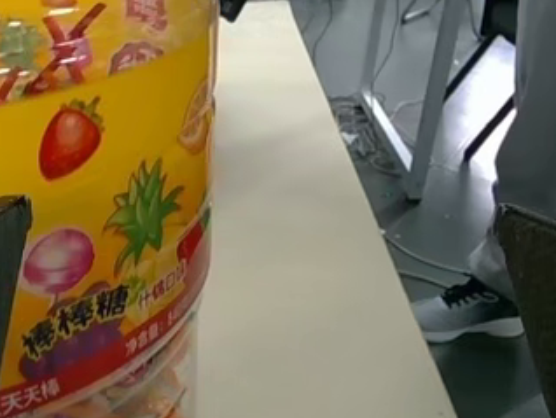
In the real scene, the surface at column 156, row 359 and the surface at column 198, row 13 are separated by 81 millimetres, point to point.
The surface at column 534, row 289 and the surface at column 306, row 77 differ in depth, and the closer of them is the surface at column 534, row 289.
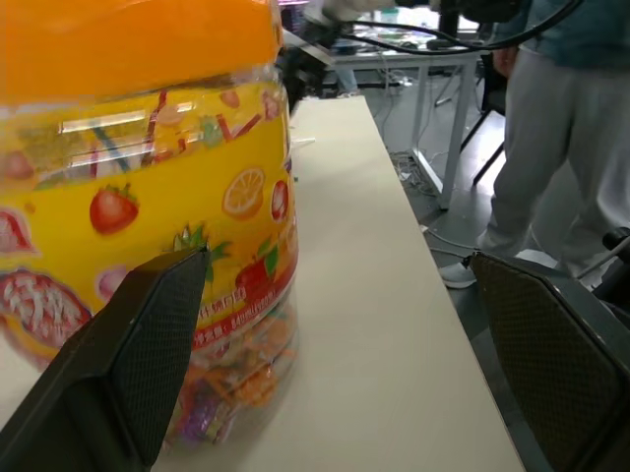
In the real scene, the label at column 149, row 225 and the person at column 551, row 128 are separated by 1040 millimetres, point to point.
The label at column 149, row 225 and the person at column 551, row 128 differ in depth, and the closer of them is the label.
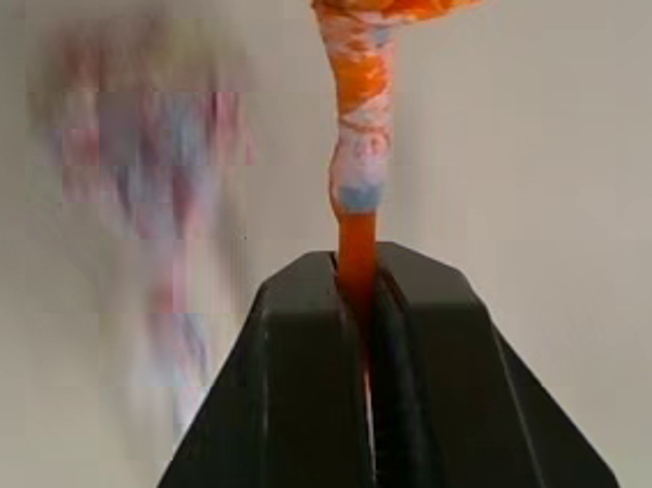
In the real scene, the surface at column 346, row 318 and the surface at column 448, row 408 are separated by 13 millimetres, point to point.
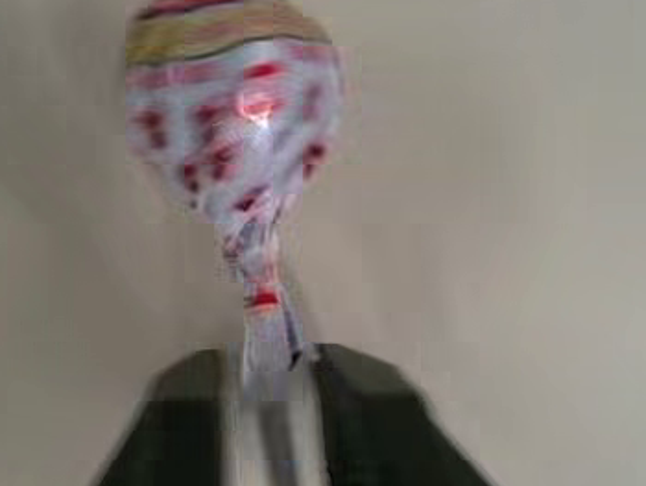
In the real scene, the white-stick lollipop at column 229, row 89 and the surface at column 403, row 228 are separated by 37 millimetres, point to point.
